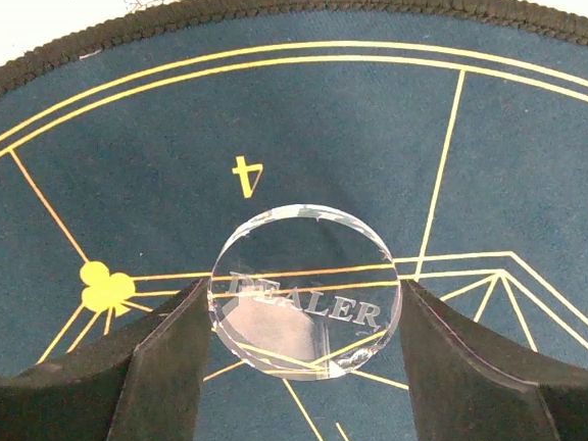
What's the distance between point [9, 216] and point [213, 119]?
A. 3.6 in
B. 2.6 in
A.
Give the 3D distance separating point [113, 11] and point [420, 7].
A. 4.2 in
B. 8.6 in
A.
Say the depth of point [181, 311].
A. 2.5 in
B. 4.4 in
B.
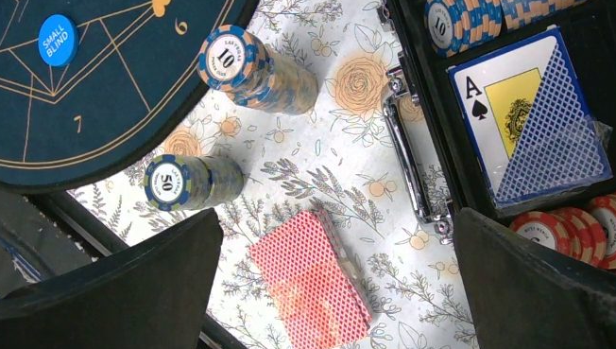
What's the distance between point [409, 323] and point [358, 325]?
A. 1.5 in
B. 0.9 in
A.
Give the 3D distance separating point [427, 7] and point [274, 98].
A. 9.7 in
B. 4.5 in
B.
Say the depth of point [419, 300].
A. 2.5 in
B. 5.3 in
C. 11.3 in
C.
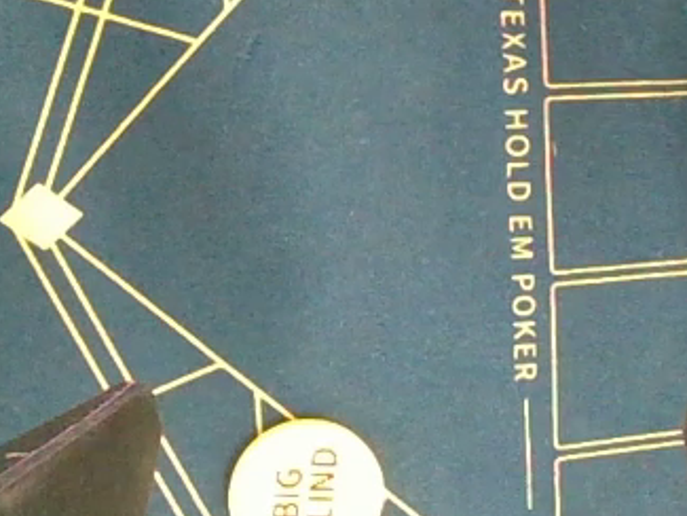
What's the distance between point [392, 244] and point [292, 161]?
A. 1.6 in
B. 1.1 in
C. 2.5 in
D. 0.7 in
A.
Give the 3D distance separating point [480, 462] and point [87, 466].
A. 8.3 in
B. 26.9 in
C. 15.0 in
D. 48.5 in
A.
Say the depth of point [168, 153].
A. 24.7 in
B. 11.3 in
B.
